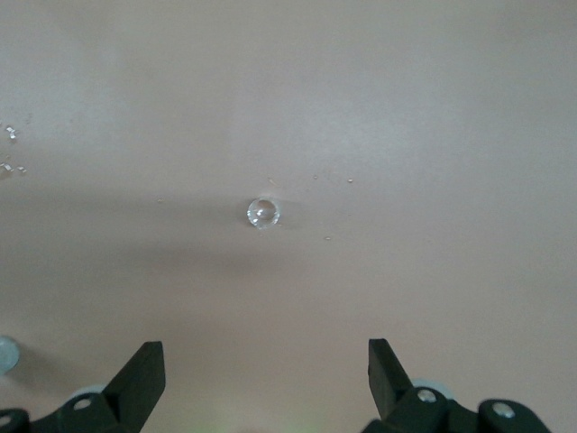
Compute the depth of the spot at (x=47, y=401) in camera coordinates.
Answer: Estimated at 0.693m.
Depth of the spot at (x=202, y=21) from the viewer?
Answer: About 0.584m.
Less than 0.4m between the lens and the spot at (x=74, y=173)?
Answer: No.
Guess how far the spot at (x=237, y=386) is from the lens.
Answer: Its depth is about 0.687m.
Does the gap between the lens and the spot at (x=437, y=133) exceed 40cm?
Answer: Yes.
